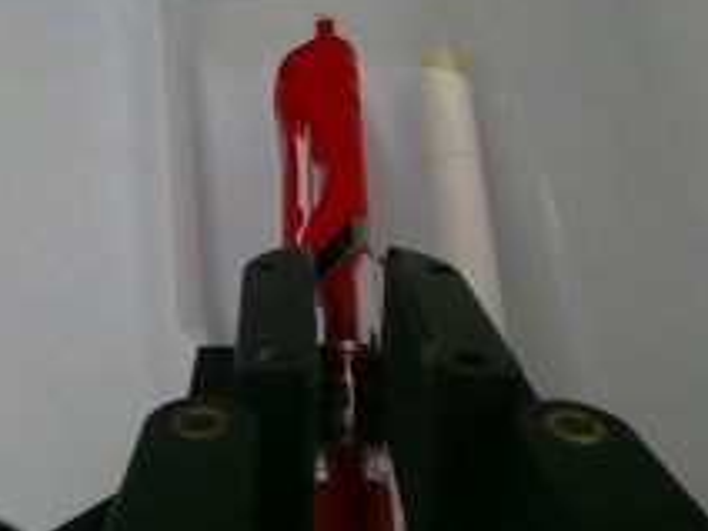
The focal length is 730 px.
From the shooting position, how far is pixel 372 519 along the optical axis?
0.087 metres

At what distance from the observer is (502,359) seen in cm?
7.4

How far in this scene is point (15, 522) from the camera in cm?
13.6

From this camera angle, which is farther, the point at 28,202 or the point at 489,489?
the point at 28,202

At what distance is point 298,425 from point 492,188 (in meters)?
0.110

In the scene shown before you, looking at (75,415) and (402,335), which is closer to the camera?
(402,335)

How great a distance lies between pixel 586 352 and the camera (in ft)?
0.522

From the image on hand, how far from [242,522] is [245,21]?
14.8 cm

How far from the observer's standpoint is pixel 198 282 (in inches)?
6.10

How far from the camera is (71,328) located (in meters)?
0.149

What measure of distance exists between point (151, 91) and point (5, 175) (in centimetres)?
4.0

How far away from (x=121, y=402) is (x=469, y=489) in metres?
0.093

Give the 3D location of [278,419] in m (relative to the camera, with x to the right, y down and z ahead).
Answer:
(-0.008, 0.015, 0.071)

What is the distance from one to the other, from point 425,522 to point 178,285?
0.094m

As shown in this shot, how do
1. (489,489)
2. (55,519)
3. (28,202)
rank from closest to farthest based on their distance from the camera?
1. (489,489)
2. (55,519)
3. (28,202)

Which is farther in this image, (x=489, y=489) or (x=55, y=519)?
(x=55, y=519)

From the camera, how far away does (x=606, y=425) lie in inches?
2.80

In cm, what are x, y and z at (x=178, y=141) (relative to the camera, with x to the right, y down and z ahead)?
(-4.1, -2.9, 16.4)

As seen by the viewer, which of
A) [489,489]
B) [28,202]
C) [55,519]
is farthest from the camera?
[28,202]

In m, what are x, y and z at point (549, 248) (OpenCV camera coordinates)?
(0.043, -0.004, 0.166)

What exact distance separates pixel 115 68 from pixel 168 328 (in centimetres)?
6.7

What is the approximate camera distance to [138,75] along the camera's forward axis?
171 mm

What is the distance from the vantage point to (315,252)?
0.322 feet
